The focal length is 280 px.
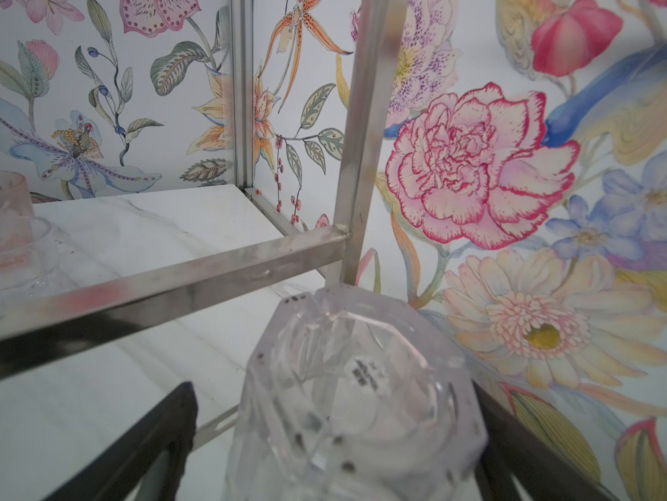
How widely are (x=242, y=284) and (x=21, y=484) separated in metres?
0.190

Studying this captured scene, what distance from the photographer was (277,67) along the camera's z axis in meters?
0.440

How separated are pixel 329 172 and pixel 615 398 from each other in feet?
1.110

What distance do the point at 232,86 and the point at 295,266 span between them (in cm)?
53.0

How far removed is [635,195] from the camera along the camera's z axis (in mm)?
172

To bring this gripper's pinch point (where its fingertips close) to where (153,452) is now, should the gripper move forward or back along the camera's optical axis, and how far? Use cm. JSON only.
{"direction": "back", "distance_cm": 2.2}

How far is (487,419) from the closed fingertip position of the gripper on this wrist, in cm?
4.9

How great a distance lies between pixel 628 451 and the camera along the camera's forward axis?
19.7 cm

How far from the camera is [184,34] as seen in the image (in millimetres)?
443

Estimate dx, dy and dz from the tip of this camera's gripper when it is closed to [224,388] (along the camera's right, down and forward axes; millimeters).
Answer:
(-81, 54, 124)

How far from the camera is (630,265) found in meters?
0.180

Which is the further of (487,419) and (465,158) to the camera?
(465,158)

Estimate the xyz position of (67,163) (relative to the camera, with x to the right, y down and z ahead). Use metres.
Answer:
(-0.432, -0.133, 0.436)

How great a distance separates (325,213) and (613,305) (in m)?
0.310

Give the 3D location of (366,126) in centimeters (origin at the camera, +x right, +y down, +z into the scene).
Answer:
(1.3, -4.6, 11.0)

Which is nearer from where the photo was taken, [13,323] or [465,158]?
[13,323]

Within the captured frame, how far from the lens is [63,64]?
0.382 meters

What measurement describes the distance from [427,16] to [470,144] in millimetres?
114

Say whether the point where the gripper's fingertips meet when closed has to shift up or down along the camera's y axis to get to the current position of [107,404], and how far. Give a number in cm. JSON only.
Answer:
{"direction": "down", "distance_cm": 5.5}

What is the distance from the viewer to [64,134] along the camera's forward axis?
0.419 m

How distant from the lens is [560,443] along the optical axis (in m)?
0.225

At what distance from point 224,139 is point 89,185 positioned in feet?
0.798

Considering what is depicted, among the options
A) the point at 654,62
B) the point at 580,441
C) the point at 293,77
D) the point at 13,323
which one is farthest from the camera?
the point at 293,77

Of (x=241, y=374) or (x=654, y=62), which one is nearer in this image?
(x=654, y=62)

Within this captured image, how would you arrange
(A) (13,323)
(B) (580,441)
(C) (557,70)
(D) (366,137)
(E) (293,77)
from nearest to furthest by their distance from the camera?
1. (A) (13,323)
2. (D) (366,137)
3. (C) (557,70)
4. (B) (580,441)
5. (E) (293,77)

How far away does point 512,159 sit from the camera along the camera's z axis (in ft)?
0.711

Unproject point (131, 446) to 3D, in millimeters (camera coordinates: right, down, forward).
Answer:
(-49, 44, 68)
